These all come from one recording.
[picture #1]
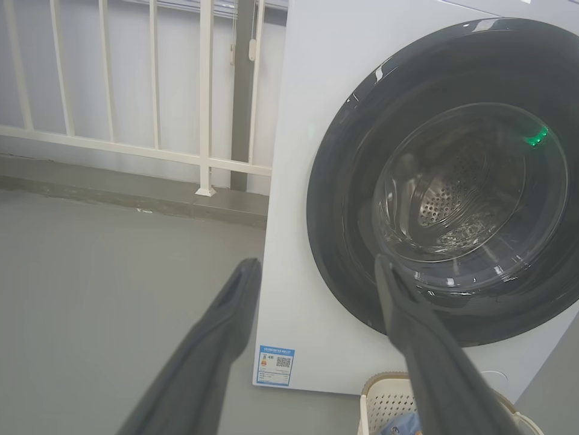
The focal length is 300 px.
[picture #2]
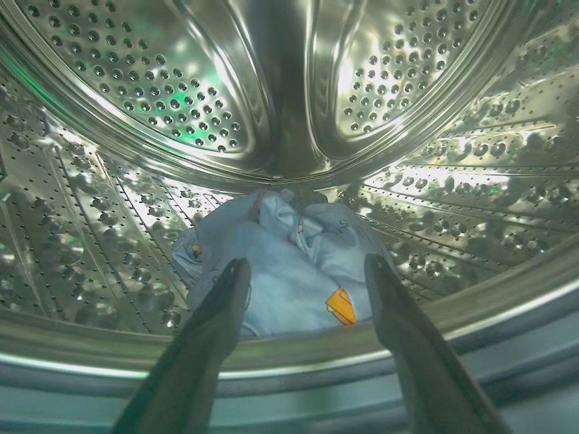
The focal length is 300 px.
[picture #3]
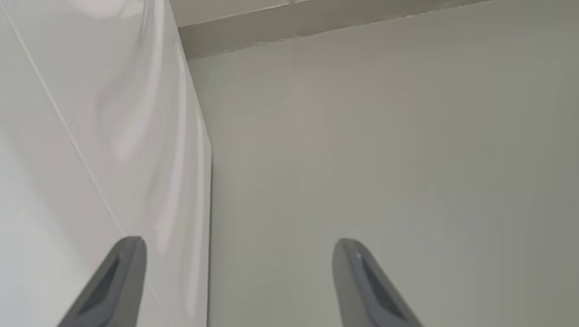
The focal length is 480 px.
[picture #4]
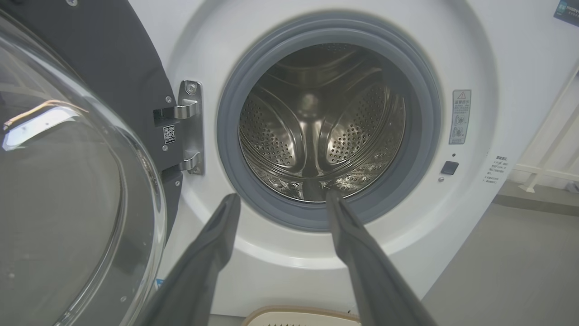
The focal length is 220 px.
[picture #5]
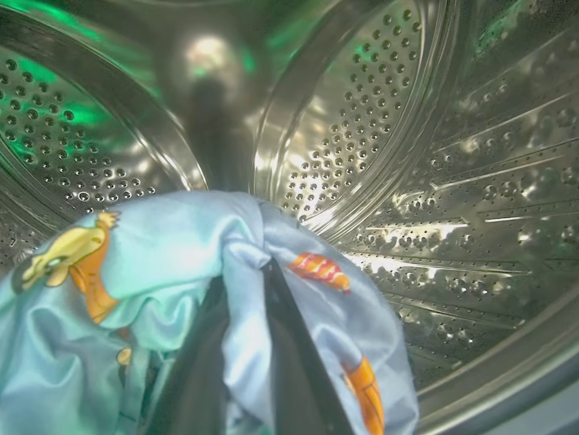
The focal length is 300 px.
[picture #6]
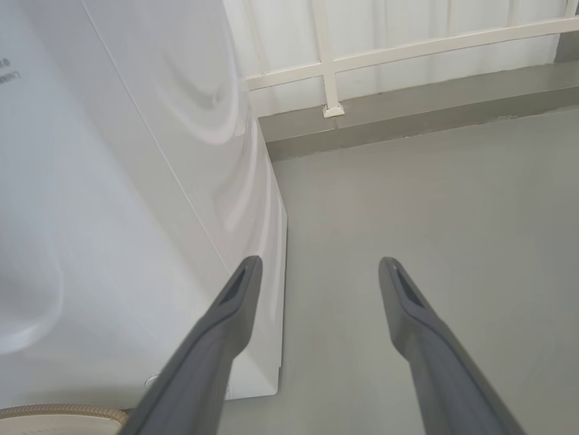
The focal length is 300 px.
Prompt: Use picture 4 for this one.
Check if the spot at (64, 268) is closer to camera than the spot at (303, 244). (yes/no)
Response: yes

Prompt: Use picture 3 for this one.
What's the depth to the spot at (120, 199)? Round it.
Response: ~0.3 metres

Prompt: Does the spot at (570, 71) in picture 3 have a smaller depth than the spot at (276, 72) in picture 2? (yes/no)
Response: no

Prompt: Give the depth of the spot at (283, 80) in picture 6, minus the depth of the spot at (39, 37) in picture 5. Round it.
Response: 0.8 metres

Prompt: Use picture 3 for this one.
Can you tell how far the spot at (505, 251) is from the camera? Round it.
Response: ~0.5 metres

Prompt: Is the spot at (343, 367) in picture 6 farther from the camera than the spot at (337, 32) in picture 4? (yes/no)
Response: yes

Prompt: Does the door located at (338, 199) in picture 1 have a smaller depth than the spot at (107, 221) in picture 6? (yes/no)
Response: no

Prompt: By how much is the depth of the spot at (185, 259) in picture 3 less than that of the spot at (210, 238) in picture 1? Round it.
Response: 0.8 metres

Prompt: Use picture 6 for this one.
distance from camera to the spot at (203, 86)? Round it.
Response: ~0.4 metres

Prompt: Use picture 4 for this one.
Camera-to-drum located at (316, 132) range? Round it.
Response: ~0.7 metres

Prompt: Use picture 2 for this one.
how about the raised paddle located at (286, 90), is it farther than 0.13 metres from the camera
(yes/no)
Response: yes

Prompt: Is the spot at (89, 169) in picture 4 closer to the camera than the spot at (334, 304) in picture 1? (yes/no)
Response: yes

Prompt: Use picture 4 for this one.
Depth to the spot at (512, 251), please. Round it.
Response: ~0.9 metres

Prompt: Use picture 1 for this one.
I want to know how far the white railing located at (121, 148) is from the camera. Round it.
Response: ~1.4 metres

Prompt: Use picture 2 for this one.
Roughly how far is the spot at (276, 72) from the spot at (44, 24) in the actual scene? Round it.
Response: ~0.2 metres

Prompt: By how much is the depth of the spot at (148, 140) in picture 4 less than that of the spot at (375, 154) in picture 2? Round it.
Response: 0.1 metres

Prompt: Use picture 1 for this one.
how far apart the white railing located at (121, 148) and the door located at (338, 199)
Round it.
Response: ~1.3 metres

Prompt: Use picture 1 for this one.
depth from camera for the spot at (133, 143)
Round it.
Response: ~1.4 metres

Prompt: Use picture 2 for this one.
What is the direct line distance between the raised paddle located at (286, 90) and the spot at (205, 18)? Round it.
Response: ~0.1 metres

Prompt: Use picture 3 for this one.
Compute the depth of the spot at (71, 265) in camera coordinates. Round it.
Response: ~0.2 metres

